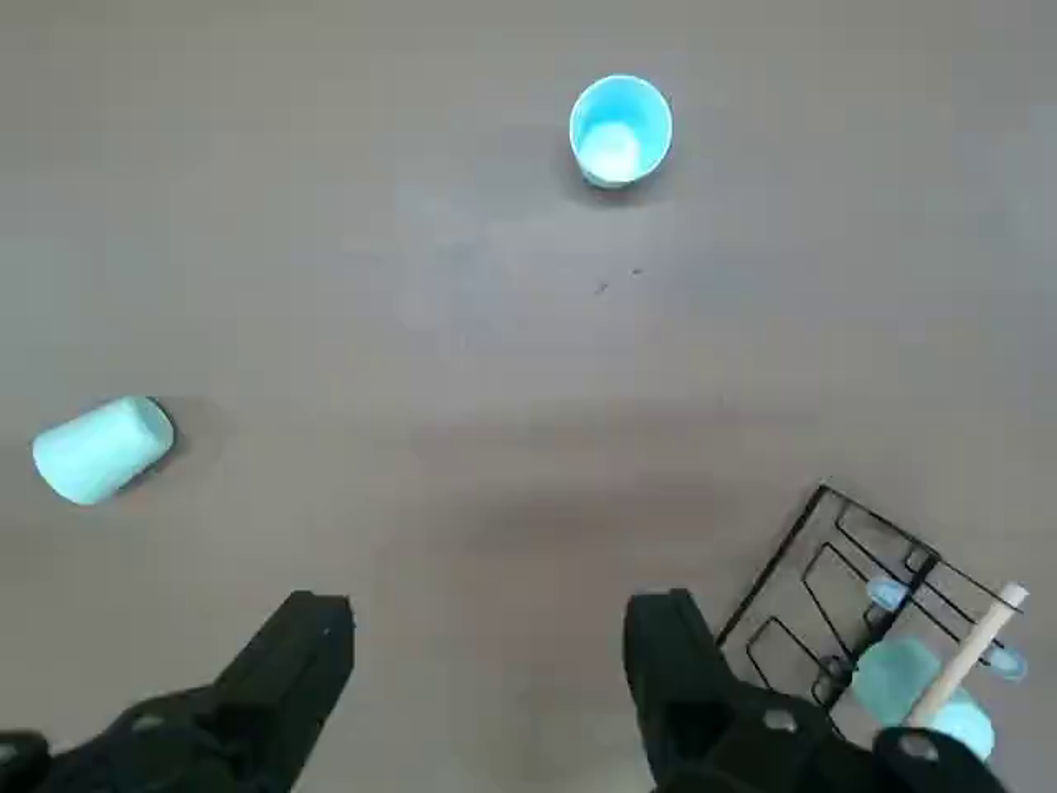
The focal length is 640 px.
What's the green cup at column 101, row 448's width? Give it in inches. roughly 2.8 in
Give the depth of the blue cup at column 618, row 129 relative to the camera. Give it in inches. roughly 21.1 in
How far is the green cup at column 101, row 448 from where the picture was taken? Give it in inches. roughly 21.0 in
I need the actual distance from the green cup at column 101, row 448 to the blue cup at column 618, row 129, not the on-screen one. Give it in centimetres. roughly 51.2 cm
